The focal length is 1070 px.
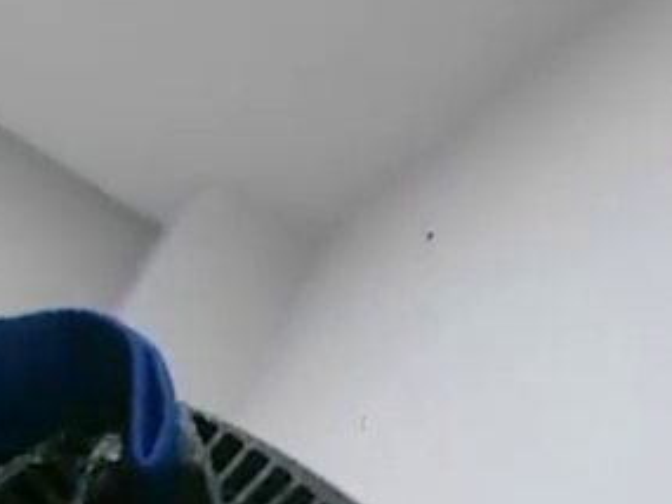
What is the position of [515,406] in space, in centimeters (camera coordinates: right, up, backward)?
(12.6, -10.9, -77.6)

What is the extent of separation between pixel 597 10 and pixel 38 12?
0.714 metres

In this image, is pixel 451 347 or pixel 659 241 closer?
pixel 659 241

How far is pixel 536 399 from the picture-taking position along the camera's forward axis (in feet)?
2.475

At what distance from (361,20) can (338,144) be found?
0.218m

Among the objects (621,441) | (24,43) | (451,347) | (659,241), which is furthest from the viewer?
(24,43)

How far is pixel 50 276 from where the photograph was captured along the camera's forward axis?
1.563m

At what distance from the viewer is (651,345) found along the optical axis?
67.8cm

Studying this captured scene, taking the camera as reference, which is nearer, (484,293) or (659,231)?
(659,231)

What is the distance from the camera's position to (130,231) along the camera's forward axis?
163.8 cm

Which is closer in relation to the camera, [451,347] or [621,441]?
[621,441]

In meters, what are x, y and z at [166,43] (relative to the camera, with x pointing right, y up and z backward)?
(-0.216, 0.267, -1.348)

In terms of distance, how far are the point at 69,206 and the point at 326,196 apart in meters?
0.421

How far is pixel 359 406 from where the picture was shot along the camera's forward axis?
1.029 meters

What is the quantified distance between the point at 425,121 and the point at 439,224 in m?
0.202

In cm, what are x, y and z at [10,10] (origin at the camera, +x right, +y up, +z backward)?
(-43.5, 32.4, -139.8)

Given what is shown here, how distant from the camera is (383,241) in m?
1.292

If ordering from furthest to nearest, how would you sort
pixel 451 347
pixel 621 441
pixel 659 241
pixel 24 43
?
pixel 24 43, pixel 451 347, pixel 659 241, pixel 621 441

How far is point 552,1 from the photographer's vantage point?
3.652 ft

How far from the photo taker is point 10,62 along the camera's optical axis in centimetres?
148.3

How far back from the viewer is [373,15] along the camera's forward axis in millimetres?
1203

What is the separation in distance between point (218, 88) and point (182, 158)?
0.575 feet

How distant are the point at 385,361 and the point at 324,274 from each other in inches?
16.02
